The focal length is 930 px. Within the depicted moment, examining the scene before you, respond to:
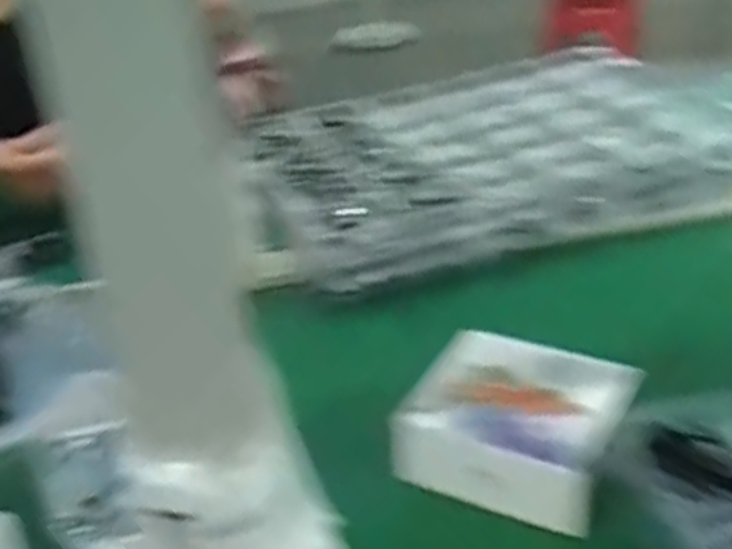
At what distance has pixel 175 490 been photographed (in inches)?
11.32

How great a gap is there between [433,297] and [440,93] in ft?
1.116

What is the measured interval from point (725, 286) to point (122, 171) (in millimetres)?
470

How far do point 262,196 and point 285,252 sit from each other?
0.049 m

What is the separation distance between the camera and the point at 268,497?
0.302 m

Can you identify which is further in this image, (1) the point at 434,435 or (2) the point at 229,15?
(2) the point at 229,15

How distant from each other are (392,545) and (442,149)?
0.379 meters

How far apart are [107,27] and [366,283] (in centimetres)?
34.2

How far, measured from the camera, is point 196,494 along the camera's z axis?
288mm

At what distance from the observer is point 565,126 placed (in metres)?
0.862

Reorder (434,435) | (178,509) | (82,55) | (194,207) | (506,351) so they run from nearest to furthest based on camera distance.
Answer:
1. (178,509)
2. (82,55)
3. (434,435)
4. (506,351)
5. (194,207)

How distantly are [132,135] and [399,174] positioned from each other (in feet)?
1.072

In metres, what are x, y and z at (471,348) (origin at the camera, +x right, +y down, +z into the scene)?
(0.065, 0.046, 0.574)

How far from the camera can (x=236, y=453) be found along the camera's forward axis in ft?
0.958

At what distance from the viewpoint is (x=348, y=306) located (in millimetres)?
687

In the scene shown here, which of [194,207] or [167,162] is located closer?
[167,162]

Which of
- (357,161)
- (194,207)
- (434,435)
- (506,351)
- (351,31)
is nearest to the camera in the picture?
(434,435)

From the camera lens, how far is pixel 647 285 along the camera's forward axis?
73.0cm

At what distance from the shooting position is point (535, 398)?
53.7 cm

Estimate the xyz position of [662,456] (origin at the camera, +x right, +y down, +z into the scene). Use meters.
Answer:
(0.156, 0.096, 0.491)

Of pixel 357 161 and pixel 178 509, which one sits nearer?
pixel 178 509

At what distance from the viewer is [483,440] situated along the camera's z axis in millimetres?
520

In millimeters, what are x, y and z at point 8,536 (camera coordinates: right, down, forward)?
(-187, 137, 484)
